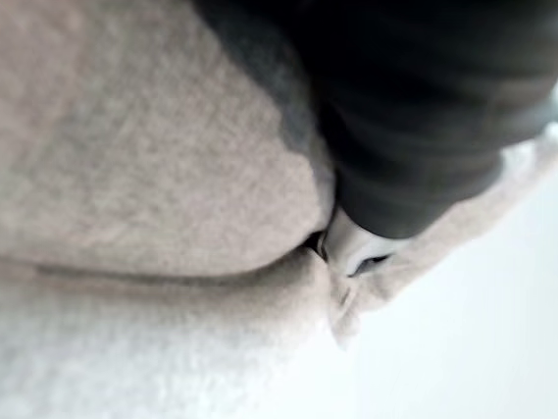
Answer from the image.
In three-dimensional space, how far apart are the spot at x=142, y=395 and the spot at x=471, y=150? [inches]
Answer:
3.3
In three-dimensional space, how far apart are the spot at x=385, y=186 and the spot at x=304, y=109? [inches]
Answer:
1.0
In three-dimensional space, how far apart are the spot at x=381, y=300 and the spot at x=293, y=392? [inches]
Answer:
1.7
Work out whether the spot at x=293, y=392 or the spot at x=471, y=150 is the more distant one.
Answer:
spot at x=293, y=392
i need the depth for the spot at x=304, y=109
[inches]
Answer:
2.6
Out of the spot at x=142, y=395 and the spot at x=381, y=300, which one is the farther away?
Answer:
spot at x=381, y=300
